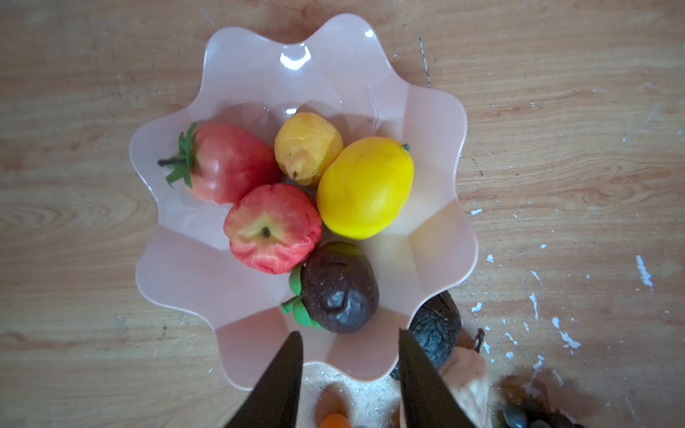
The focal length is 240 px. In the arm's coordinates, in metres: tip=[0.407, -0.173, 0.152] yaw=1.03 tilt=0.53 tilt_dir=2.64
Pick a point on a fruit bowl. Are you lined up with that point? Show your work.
Fruit bowl: at (331, 75)
Where the gripper would land: (348, 296)
Error right in the picture: about -0.013 m
Error up in the picture: about 0.156 m
Picture right, in the arm's axes = (cos(yaw), sin(yaw)) = (cos(1.03), sin(1.03)) = (0.515, 0.857)
Picture up, in the arm's axes = (-sin(yaw), cos(yaw)) = (-0.857, 0.515)
Move = error right * picture right + error up * picture up = -0.013 * (0.515, 0.857) + 0.156 * (-0.857, 0.515) = (-0.140, 0.069) m
New position = tip + move = (0.407, -0.173) + (-0.140, 0.069) = (0.267, -0.104) m
Distance to move = sqrt((-0.140)^2 + 0.069^2) = 0.156 m
Lined up (within 0.02 m)? 0.156 >= 0.02, so no
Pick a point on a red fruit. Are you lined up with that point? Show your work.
Red fruit: at (272, 225)
Where the gripper would land: (348, 296)
Error right in the picture: about -0.052 m
Error up in the picture: about 0.044 m
Picture right, in the arm's axes = (cos(yaw), sin(yaw)) = (cos(1.03), sin(1.03)) = (0.515, 0.857)
Picture up, in the arm's axes = (-sin(yaw), cos(yaw)) = (-0.857, 0.515)
Move = error right * picture right + error up * picture up = -0.052 * (0.515, 0.857) + 0.044 * (-0.857, 0.515) = (-0.064, -0.022) m
New position = tip + move = (0.407, -0.173) + (-0.064, -0.022) = (0.343, -0.195) m
Distance to move = sqrt((-0.064)^2 + (-0.022)^2) = 0.068 m
Lined up (within 0.02 m)? 0.068 >= 0.02, so no
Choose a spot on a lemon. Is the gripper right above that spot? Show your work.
Lemon: at (365, 186)
Where the gripper would land: (348, 296)
Error right in the picture: about 0.012 m
Error up in the picture: about 0.068 m
Picture right, in the arm's axes = (cos(yaw), sin(yaw)) = (cos(1.03), sin(1.03)) = (0.515, 0.857)
Picture up, in the arm's axes = (-sin(yaw), cos(yaw)) = (-0.857, 0.515)
Move = error right * picture right + error up * picture up = 0.012 * (0.515, 0.857) + 0.068 * (-0.857, 0.515) = (-0.052, 0.045) m
New position = tip + move = (0.407, -0.173) + (-0.052, 0.045) = (0.355, -0.128) m
Distance to move = sqrt((-0.052)^2 + 0.045^2) = 0.069 m
Lined up (within 0.02 m)? 0.069 >= 0.02, so no
